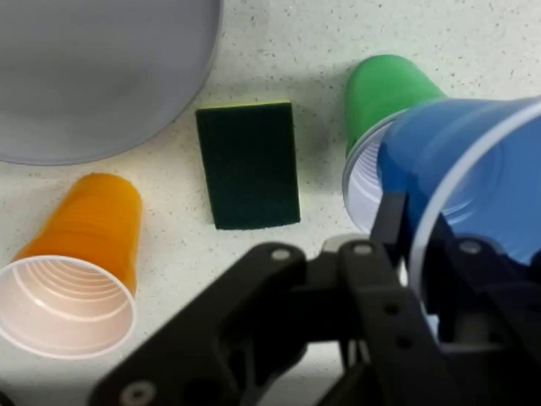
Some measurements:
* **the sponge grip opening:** 6.9 centimeters
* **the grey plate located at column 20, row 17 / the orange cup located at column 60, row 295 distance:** 19.5 centimeters
